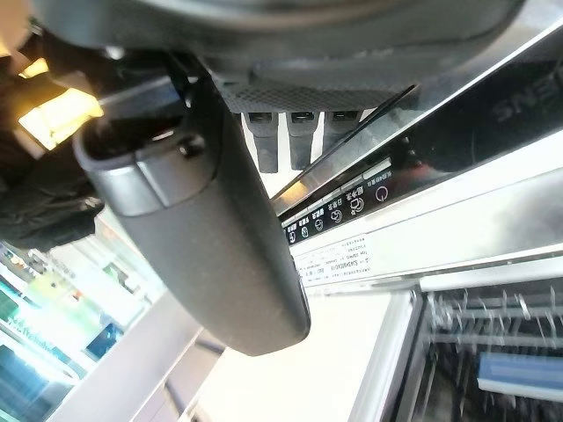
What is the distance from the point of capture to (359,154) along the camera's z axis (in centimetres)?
17.0

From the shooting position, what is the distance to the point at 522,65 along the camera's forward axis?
92mm

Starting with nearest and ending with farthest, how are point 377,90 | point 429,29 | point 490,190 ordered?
point 429,29, point 377,90, point 490,190

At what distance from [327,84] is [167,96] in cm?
3.5

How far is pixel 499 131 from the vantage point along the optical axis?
102 millimetres

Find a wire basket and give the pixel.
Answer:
(493, 325)

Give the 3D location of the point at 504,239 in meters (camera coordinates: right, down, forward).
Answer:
(0.096, 0.008, 0.115)

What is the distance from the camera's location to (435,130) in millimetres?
122

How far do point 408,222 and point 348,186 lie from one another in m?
0.048

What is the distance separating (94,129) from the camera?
0.056m

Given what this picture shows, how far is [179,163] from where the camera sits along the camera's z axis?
0.054 metres

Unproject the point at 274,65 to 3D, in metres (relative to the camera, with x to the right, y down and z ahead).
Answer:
(-0.002, -0.032, 0.055)

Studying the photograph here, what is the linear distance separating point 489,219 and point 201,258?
0.122 metres

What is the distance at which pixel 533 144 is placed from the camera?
0.317 feet

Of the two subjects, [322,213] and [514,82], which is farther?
[322,213]

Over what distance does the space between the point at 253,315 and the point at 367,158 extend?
0.123m

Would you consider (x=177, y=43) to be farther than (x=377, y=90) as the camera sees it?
No

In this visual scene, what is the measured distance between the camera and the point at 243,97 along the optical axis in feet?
0.239
